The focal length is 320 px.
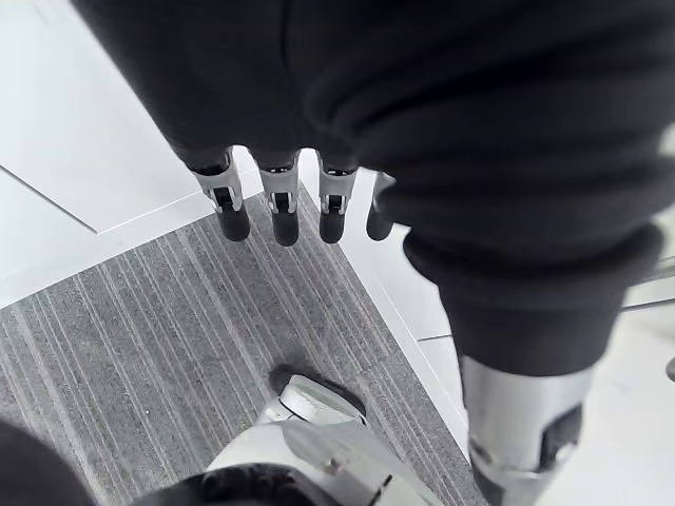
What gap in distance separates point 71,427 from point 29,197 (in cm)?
36.2

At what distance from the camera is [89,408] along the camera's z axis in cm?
51.7

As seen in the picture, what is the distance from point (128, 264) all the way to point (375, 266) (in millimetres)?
435

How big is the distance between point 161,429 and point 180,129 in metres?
0.599

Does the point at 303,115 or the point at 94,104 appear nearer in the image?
the point at 303,115

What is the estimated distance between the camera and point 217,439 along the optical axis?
52.5 centimetres

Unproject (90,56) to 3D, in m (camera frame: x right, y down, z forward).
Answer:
(-0.272, -0.217, 0.332)

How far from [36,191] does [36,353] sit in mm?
279

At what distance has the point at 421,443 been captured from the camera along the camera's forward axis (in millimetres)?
569

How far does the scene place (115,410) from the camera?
0.521m

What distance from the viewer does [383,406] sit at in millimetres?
567

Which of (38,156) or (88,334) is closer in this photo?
(38,156)

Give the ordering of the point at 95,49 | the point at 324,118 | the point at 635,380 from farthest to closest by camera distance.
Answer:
the point at 95,49, the point at 635,380, the point at 324,118

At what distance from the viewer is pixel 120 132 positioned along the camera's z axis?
41.9 cm

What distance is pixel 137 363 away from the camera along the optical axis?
1.757 ft

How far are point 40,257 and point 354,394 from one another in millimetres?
584

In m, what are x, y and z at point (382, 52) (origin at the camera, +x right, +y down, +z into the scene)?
(0.004, -0.028, 0.043)

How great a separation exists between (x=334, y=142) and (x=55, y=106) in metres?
0.446

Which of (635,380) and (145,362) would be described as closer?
(635,380)

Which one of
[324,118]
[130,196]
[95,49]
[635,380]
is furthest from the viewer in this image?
[130,196]

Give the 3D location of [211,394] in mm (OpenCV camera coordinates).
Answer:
(-230, 222, 536)

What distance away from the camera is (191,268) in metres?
0.564

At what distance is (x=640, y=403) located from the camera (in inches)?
9.85
